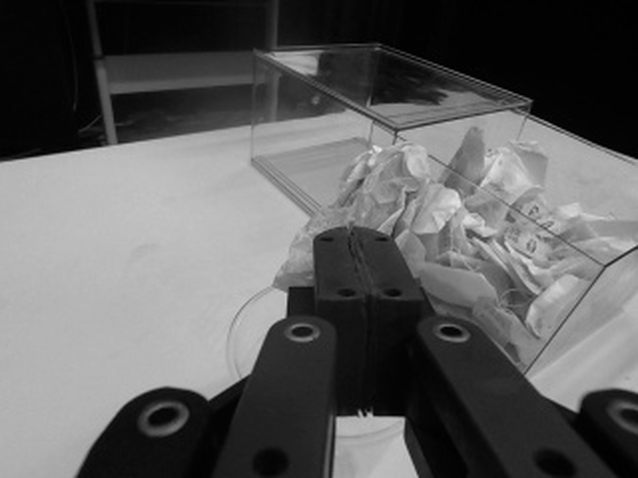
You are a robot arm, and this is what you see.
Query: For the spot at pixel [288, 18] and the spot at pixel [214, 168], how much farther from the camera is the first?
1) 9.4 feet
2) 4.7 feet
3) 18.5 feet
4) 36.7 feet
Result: 2)
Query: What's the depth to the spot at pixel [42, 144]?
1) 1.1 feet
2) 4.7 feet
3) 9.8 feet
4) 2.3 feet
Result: 2)
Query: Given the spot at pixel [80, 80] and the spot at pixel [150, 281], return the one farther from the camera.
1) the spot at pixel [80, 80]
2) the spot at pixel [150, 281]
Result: 1)
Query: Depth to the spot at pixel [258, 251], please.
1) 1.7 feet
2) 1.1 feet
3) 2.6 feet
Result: 2)
